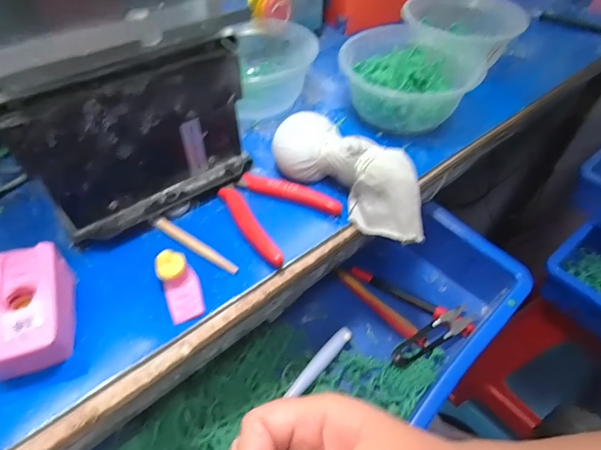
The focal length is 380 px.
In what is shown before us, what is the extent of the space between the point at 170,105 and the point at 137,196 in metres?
0.080

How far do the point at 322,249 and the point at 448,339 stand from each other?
193 millimetres

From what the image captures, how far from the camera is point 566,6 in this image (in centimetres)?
60.1

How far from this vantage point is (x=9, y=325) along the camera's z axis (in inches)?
8.67

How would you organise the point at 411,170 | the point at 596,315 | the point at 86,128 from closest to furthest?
the point at 86,128, the point at 411,170, the point at 596,315

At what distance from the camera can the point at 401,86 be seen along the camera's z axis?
0.347 meters

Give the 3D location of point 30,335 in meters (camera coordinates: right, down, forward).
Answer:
(-0.156, 0.064, 0.220)

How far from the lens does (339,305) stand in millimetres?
408

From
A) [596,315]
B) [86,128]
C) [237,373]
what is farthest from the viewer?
[596,315]

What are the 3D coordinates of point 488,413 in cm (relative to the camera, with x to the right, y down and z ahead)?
(43.6, 43.6, 87.8)

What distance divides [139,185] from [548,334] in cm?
70.1

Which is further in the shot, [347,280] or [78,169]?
[347,280]

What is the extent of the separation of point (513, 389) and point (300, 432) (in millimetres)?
1140

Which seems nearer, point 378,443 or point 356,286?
point 378,443

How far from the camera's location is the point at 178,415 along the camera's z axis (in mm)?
326

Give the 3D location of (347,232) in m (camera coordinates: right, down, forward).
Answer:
(0.038, 0.006, 0.307)

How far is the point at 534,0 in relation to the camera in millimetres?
651

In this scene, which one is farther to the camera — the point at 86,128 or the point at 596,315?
the point at 596,315

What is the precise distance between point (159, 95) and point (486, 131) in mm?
314

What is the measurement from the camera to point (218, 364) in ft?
1.184

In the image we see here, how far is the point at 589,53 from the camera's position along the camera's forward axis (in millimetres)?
505

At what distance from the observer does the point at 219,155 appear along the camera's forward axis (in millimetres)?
328

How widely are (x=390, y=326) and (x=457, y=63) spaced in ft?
0.920
